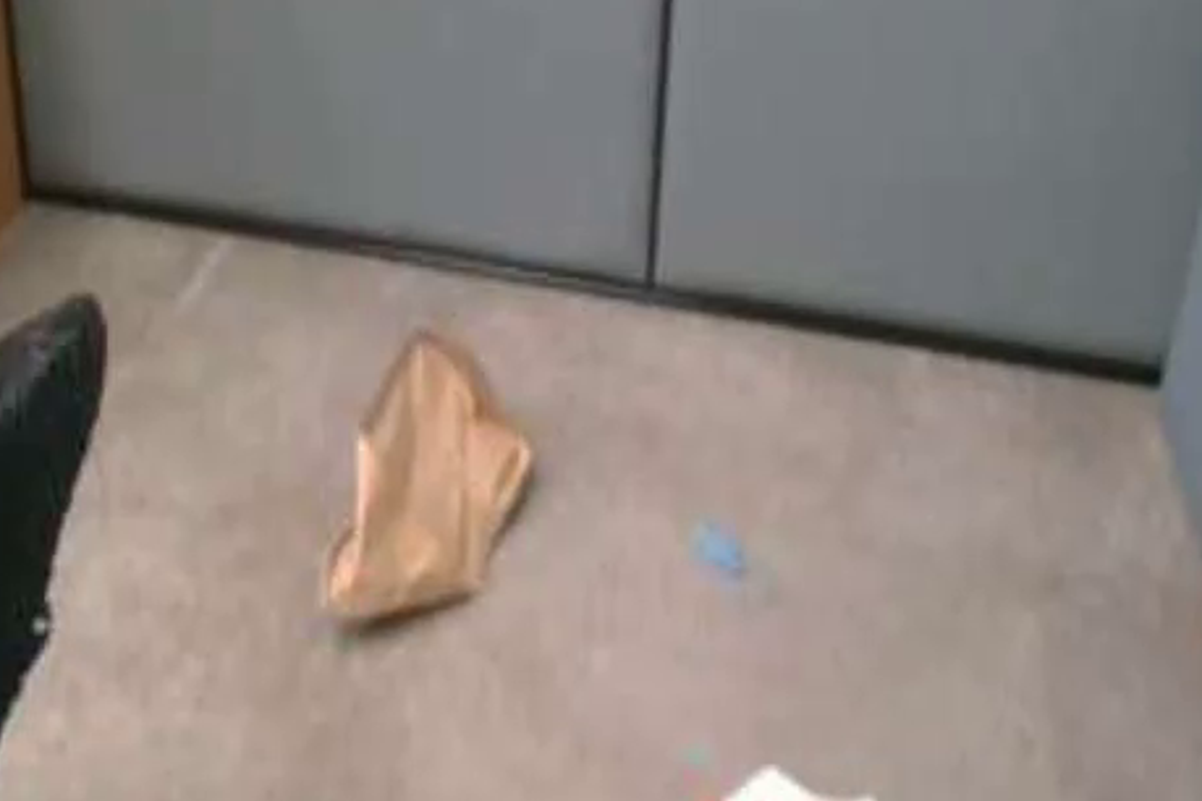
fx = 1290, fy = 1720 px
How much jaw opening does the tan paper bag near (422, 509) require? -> I'd say 0.115 metres.
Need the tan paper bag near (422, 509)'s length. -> Probably 0.191 metres.
